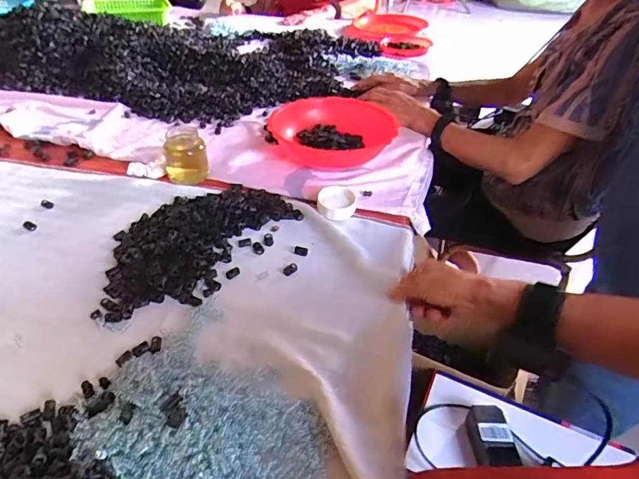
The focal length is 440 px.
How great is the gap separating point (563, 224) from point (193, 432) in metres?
0.854

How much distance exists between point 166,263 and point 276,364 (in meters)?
0.213

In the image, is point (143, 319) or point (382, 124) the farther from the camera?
point (382, 124)

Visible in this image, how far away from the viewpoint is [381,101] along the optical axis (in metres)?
0.996

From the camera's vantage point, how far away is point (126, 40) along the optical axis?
1.104 metres

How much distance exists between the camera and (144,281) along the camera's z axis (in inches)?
22.10

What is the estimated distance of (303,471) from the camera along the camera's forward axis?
1.336 ft

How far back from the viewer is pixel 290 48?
50.42 inches

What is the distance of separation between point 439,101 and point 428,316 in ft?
2.477

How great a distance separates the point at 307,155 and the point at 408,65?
66.3 cm

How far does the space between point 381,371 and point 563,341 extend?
0.601 feet

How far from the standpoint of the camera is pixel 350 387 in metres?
0.483

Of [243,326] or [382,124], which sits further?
[382,124]

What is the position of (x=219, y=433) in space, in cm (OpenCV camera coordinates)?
(-9.5, 18.5, 41.1)

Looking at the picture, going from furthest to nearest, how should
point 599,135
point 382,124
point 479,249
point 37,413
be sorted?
point 479,249 → point 382,124 → point 599,135 → point 37,413

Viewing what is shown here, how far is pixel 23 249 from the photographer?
620 millimetres

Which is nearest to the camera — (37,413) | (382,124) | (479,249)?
(37,413)

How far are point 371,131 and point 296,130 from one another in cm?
16.2

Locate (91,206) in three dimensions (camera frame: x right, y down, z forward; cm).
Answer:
(-37.9, -5.5, 70.1)

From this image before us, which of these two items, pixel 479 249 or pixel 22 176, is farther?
pixel 479 249

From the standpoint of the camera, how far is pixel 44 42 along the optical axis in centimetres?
108.9

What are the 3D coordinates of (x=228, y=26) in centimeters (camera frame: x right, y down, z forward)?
(-30.1, -70.2, 142.7)

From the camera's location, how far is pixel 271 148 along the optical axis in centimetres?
87.1
